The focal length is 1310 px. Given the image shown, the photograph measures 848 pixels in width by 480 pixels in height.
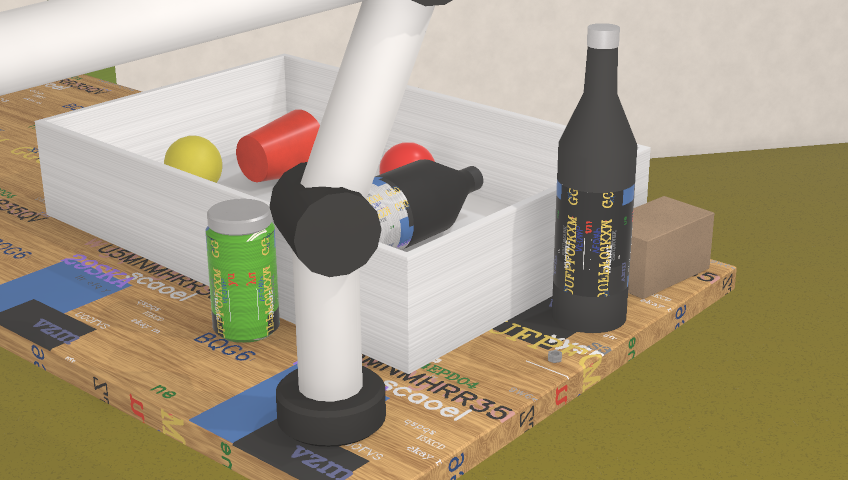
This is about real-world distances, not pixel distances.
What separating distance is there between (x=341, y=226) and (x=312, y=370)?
0.14 metres

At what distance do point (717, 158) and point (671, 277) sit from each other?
2.90m

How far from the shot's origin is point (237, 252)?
1241 mm

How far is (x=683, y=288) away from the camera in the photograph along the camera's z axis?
4.580ft

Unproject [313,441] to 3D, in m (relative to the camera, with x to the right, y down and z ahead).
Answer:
(-0.094, 0.171, 1.107)

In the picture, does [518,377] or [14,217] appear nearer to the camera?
[518,377]

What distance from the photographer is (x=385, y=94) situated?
40.29 inches

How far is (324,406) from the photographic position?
1105 millimetres

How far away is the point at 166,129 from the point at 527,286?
593 millimetres

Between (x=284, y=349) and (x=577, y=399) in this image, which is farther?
(x=577, y=399)

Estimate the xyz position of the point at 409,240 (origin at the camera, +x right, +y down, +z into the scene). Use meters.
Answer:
(-0.016, 0.001, 1.449)

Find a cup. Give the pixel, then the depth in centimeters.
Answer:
(277, 146), 162.9 centimeters

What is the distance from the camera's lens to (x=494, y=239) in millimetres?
1274

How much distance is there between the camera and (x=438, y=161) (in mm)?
1669

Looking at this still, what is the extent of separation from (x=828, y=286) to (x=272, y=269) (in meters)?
2.37

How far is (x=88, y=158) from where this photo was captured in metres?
1.49

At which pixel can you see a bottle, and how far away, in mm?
(595, 198), 1245 mm

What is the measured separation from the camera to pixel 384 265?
3.949 ft

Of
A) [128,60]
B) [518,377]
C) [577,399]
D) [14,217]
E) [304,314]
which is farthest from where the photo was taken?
[577,399]
